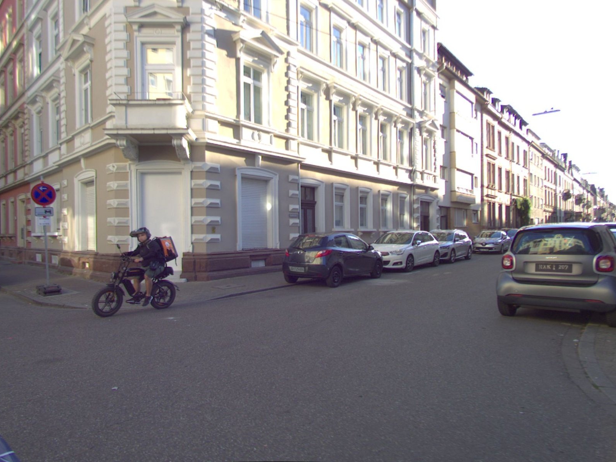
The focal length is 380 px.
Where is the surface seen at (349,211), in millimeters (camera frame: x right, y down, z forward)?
(1879, -853, 18064)

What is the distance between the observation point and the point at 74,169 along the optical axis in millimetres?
13525

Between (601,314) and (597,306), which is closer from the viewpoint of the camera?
(597,306)

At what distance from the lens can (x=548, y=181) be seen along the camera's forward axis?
60319mm

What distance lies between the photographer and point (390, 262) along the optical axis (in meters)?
13.7

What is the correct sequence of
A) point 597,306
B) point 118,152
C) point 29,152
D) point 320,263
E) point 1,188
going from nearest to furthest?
point 597,306 < point 320,263 < point 118,152 < point 29,152 < point 1,188

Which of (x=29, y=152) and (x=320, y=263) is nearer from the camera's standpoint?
(x=320, y=263)

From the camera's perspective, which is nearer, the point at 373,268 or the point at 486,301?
the point at 486,301

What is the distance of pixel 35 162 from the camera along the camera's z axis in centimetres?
1737

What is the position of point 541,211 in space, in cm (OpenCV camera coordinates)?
(3156, -264, 5484)

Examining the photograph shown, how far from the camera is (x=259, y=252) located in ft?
43.4

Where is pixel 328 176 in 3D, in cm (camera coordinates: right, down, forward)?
(86, -229, 1683)

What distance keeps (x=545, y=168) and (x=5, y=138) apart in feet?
210

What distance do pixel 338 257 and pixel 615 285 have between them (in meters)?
5.84

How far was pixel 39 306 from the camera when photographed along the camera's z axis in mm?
8619

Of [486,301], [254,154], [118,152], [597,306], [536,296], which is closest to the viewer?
[597,306]

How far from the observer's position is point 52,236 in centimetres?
1540

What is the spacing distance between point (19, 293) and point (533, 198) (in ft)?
181

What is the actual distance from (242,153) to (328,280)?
5263 mm

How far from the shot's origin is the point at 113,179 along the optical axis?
1132cm

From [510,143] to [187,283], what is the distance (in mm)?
40933

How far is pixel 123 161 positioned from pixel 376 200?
41.5 feet

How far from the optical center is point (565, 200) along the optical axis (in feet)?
238
